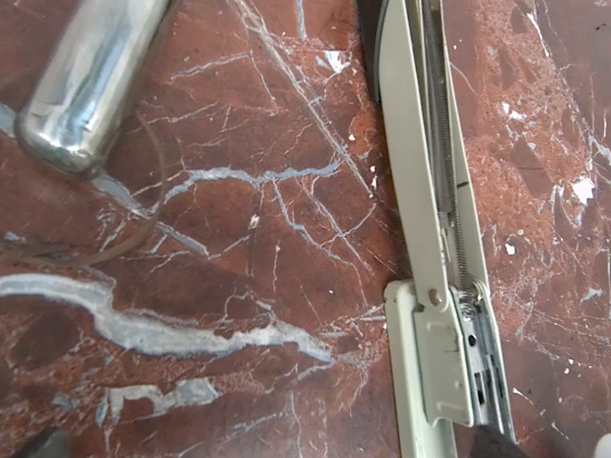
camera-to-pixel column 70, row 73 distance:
10.0 centimeters
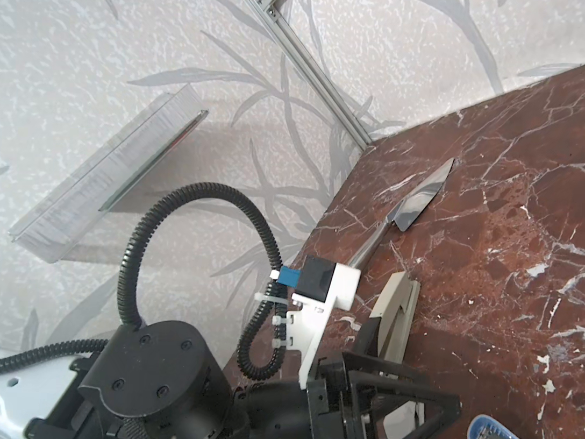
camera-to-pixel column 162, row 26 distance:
80.8 centimeters
